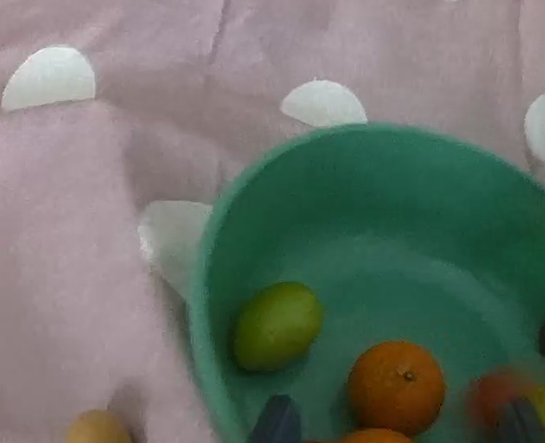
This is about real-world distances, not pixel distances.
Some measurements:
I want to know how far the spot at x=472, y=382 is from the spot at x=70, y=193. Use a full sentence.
A string stretched from the spot at x=472, y=382 to the spot at x=70, y=193 would measure 23.3cm.

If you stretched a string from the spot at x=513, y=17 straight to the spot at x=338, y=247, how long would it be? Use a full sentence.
The estimated distance from the spot at x=338, y=247 to the spot at x=513, y=17 is 28.0cm.

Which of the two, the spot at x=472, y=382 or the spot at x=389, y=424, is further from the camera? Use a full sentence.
Of the spot at x=472, y=382 and the spot at x=389, y=424, the more distant from the viewpoint is the spot at x=472, y=382.

